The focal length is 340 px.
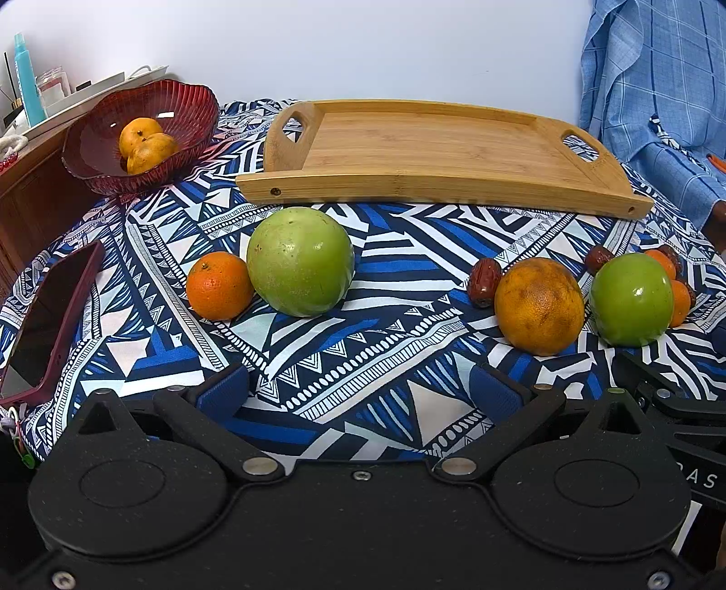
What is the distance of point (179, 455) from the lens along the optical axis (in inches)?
2.24

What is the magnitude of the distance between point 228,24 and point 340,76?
0.276m

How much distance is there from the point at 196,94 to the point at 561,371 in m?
0.511

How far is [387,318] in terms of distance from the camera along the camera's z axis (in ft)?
0.597

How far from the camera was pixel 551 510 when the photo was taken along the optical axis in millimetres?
42

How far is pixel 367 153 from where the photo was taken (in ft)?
1.025

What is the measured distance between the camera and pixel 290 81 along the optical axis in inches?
24.11

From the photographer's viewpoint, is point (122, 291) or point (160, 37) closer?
point (122, 291)

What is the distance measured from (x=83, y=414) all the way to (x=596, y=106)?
0.921 meters

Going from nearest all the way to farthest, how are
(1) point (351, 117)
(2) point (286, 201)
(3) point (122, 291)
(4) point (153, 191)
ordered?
(3) point (122, 291), (2) point (286, 201), (4) point (153, 191), (1) point (351, 117)

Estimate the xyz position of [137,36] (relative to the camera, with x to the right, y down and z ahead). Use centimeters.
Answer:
(-50.4, -56.3, 47.7)

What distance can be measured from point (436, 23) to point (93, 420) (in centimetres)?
76.4

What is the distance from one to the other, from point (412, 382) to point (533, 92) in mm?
770

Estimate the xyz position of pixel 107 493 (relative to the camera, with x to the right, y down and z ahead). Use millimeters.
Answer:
(-47, 39, 40)

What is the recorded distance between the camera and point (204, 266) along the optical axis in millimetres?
172

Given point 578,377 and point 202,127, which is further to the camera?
point 202,127

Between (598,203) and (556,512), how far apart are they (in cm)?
28.8

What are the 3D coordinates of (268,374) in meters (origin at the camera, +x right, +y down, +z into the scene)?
(-0.042, 0.041, 0.148)

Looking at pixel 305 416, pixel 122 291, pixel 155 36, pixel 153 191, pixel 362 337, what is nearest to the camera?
pixel 305 416

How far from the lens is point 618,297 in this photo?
145mm

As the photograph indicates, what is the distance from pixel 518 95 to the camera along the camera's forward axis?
621mm

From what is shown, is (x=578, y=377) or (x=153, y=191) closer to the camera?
(x=578, y=377)

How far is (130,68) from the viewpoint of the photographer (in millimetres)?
529
